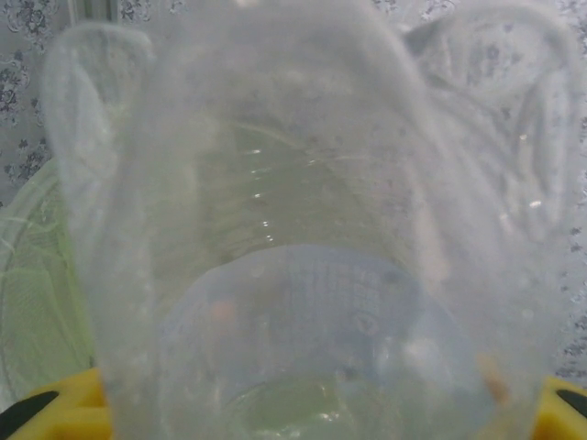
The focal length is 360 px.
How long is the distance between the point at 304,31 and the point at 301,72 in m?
0.028

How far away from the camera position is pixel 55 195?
0.218 meters

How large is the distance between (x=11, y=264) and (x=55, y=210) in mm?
44

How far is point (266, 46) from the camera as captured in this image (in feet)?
0.799

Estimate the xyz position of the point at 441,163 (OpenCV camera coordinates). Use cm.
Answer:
(10.5, -4.2, 26.2)

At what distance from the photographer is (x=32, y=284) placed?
0.690 feet

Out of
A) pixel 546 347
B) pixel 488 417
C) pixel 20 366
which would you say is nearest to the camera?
pixel 488 417

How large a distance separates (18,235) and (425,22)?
34.4 cm

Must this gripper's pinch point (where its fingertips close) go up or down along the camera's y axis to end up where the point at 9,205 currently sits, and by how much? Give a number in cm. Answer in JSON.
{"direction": "up", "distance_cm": 4.3}

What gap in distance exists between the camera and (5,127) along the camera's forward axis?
393 mm

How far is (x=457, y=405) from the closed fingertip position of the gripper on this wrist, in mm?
43

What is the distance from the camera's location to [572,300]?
0.505 meters

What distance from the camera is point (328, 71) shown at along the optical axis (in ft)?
0.801

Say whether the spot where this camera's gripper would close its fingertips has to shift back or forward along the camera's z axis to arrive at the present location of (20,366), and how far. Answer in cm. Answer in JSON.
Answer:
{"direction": "forward", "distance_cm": 8.0}

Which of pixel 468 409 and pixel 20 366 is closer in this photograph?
pixel 468 409

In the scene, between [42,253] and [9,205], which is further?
[42,253]

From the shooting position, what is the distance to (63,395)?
0.063 metres

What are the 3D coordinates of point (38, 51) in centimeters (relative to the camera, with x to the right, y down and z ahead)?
(-27.6, -17.9, 37.8)

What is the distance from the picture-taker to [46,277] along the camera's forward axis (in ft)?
0.751

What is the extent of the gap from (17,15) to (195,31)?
223mm

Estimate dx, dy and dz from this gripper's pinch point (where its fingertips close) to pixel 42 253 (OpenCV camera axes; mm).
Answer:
(-159, -15, 127)

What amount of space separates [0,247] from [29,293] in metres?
0.035

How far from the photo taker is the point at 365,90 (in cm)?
24.5

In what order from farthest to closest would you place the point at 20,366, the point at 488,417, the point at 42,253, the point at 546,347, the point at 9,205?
1. the point at 546,347
2. the point at 42,253
3. the point at 9,205
4. the point at 20,366
5. the point at 488,417

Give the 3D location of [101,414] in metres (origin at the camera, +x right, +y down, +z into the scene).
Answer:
(-0.032, 0.032, 0.058)

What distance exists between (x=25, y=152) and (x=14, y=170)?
0.083ft

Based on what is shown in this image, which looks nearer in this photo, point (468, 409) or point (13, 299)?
point (468, 409)
